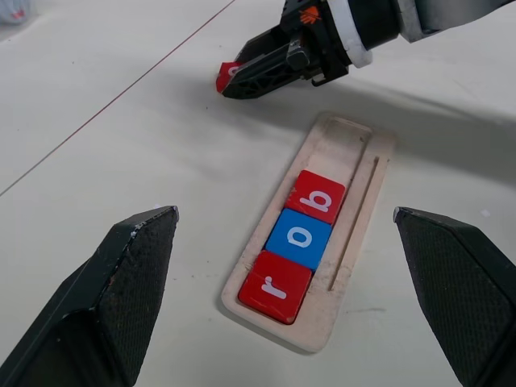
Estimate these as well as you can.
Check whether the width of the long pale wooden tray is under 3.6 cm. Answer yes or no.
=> no
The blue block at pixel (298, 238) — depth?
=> 18.2 cm
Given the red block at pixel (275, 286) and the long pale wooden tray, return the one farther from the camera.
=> the long pale wooden tray
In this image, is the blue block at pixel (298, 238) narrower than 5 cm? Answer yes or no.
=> yes
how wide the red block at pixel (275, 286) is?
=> 3.0 cm
